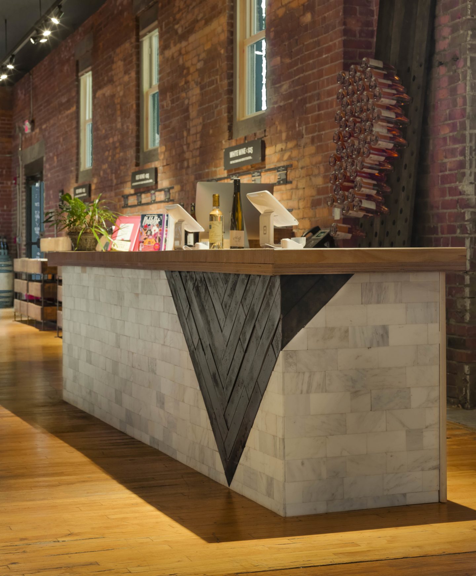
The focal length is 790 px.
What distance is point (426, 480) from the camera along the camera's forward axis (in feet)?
9.86

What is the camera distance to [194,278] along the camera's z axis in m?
3.52

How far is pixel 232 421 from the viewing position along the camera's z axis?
3174 mm

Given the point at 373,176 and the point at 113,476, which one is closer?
the point at 113,476

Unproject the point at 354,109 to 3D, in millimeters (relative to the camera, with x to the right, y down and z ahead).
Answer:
(772, -1182, 5270)

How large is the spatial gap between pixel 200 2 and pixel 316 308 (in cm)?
608

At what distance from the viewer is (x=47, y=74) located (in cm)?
1416

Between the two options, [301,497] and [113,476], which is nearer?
[301,497]

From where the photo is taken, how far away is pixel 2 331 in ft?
35.1

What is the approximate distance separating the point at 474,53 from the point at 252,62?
2.98 metres

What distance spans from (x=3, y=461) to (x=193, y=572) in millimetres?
1753

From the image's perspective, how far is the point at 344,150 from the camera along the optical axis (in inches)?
213

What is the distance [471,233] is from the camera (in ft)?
16.0

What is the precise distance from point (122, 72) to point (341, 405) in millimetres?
8486

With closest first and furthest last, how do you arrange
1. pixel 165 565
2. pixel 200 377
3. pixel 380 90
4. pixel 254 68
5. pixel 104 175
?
pixel 165 565 < pixel 200 377 < pixel 380 90 < pixel 254 68 < pixel 104 175

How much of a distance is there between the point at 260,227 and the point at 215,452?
3.24 feet

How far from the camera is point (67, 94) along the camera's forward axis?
13086mm

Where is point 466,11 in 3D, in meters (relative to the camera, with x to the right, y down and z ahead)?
(1.40, -1.70, 4.89)

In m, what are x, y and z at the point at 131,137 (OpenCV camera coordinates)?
(-1.37, -1.94, 10.20)

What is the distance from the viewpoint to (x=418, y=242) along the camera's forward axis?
208 inches

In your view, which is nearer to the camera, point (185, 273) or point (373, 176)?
point (185, 273)

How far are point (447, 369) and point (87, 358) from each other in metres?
2.32

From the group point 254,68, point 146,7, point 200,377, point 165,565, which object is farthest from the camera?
point 146,7
